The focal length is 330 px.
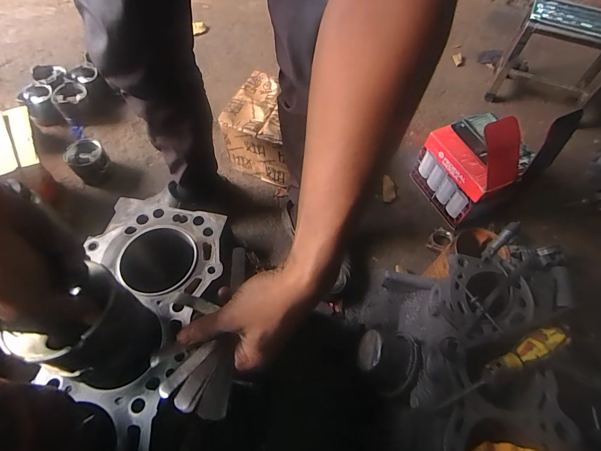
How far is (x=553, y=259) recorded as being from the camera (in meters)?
0.725

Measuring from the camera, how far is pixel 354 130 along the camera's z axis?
0.230m

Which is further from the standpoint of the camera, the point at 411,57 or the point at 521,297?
the point at 521,297

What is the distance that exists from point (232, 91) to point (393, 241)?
2.463 ft

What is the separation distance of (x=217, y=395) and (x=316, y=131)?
224 millimetres

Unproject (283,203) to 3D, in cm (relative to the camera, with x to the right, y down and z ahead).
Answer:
(-4.6, -5.8, 86.9)

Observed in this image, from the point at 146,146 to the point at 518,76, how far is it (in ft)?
4.017

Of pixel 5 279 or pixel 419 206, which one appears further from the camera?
pixel 419 206

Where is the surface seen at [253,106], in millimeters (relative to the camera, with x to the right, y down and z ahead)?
(-114, -291, 802)

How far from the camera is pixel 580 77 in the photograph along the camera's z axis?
1057 millimetres

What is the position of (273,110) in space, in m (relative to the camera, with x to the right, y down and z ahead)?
(-0.067, -0.282, 0.801)

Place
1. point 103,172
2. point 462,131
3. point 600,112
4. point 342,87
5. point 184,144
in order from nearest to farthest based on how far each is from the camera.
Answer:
point 342,87 < point 184,144 < point 462,131 < point 103,172 < point 600,112

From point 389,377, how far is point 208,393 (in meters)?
0.337

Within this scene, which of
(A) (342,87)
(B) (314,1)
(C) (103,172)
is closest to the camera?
(A) (342,87)

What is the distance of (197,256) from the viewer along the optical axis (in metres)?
0.422

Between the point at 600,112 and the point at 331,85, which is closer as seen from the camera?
the point at 331,85

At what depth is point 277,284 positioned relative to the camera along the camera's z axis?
0.262 meters

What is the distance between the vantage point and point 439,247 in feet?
2.516

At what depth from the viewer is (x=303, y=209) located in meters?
0.262

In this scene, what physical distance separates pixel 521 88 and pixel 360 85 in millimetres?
1248

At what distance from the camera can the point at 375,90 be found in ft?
0.716

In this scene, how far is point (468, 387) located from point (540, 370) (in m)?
0.094

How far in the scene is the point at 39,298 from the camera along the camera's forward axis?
22.6cm
